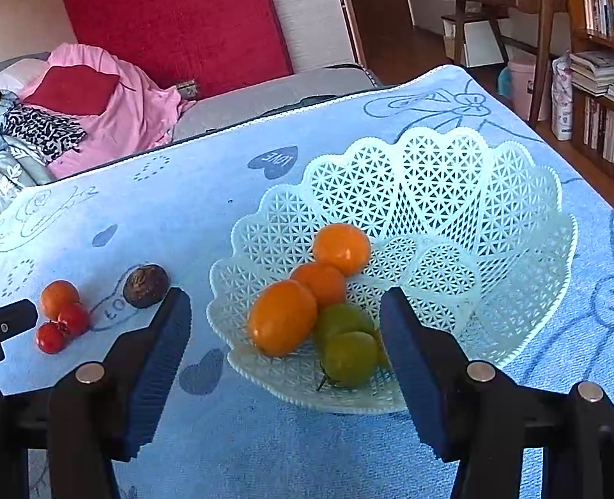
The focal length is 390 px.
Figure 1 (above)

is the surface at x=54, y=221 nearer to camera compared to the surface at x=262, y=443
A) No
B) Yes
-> A
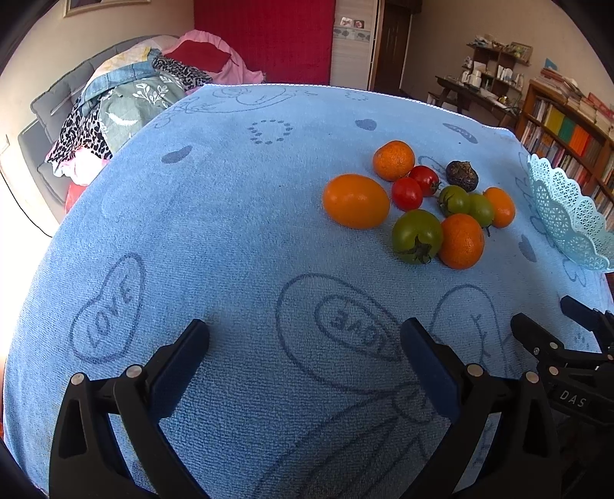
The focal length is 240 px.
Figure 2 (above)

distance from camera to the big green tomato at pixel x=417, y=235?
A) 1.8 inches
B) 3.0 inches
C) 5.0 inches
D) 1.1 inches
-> C
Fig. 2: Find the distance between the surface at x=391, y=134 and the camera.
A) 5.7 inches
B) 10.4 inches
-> B
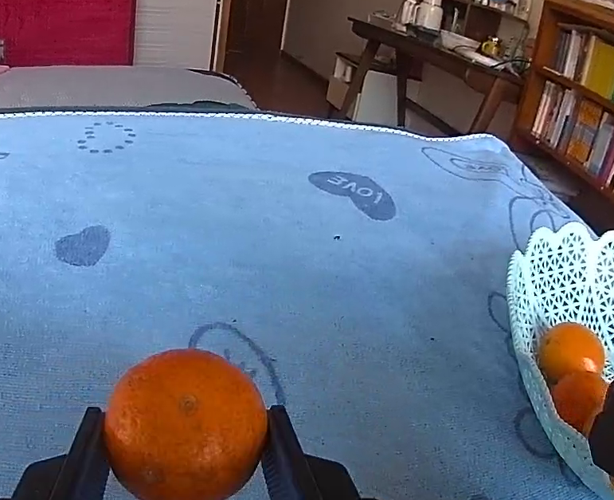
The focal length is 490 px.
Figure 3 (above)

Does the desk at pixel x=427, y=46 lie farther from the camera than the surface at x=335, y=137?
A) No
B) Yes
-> B
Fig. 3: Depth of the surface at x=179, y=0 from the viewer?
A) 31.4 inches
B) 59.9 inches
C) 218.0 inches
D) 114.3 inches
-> D
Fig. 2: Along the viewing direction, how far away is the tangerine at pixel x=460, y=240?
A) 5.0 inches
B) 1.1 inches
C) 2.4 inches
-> A
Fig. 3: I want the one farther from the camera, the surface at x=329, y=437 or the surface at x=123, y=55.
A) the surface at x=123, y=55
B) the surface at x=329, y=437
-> A
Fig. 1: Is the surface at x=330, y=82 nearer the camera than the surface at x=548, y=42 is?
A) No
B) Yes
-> A
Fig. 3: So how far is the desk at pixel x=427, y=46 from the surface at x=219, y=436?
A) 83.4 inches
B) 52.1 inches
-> A
